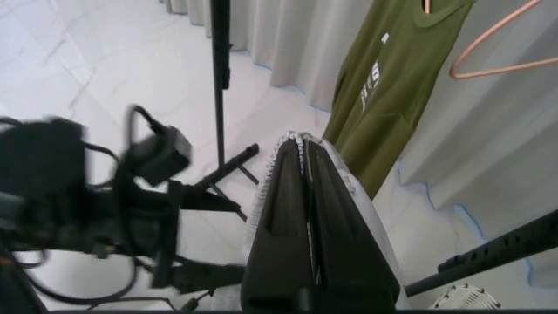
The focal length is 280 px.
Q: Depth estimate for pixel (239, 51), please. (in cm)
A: Depth: 162.0 cm.
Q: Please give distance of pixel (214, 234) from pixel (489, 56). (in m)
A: Somewhere around 1.045 m.
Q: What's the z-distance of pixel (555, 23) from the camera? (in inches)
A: I'd estimate 26.5 in.
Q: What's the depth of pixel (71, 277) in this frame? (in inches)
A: 32.8 in from the camera.
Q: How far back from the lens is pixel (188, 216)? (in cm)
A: Roughly 103.8 cm from the viewpoint.
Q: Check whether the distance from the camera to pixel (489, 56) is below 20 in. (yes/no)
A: No.
